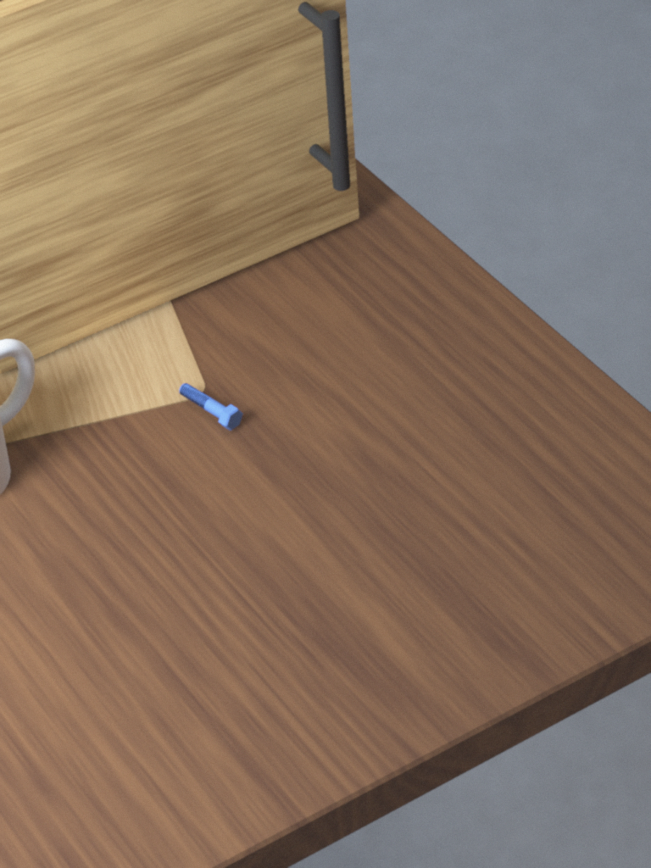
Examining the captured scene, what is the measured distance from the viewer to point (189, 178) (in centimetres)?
153.0

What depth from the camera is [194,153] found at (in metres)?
1.52

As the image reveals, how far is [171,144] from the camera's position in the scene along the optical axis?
59.37 inches

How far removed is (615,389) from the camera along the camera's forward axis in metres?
1.50

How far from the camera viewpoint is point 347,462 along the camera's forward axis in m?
1.46

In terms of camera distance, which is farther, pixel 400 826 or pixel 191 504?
pixel 400 826

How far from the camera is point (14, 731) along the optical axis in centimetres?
132.2

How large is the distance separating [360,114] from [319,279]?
5.608 feet

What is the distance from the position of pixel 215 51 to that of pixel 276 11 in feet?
0.14

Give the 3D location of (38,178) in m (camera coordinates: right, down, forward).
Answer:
(-0.164, -0.146, 1.467)

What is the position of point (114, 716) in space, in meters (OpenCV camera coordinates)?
(-0.110, 0.146, 1.326)

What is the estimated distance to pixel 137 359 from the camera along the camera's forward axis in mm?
1540

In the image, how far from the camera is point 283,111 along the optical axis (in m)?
1.54

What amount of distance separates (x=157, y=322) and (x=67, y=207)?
10.9 centimetres

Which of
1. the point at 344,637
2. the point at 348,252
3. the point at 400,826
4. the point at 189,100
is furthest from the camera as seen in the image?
the point at 400,826

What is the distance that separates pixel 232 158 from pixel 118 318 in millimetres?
120

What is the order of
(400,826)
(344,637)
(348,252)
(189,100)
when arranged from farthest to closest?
(400,826) > (348,252) > (189,100) > (344,637)

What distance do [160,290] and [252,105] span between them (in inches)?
5.07

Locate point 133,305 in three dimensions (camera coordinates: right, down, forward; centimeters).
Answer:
(-11.7, -7.8, 156.2)

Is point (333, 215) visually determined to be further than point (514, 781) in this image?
No

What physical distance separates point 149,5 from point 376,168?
174.7 cm

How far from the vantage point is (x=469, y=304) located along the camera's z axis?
1563 millimetres
